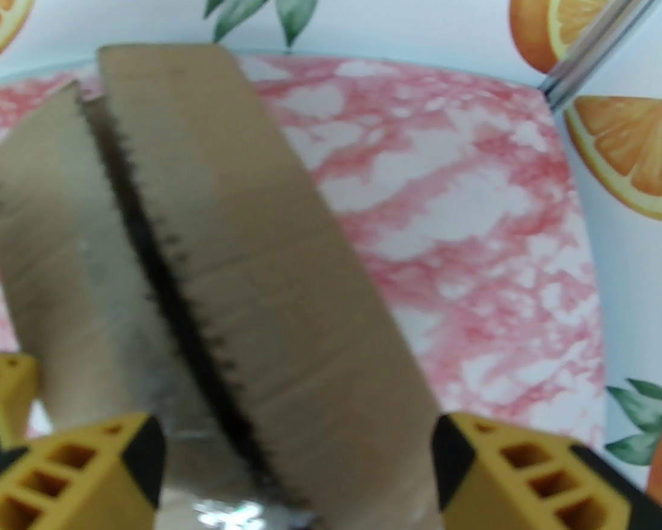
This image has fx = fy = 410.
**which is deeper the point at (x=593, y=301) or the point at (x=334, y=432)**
The point at (x=593, y=301).

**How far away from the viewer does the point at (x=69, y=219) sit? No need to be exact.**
Roughly 113 mm.

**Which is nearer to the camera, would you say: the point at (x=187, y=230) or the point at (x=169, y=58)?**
The point at (x=187, y=230).

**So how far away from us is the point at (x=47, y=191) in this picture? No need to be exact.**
Roughly 115 mm.

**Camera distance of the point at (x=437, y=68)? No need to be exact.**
Roughly 394 mm.

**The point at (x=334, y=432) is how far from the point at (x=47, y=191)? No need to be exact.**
Roughly 127 mm.

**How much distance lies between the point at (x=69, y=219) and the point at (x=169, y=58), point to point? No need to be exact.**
Roughly 75 mm.

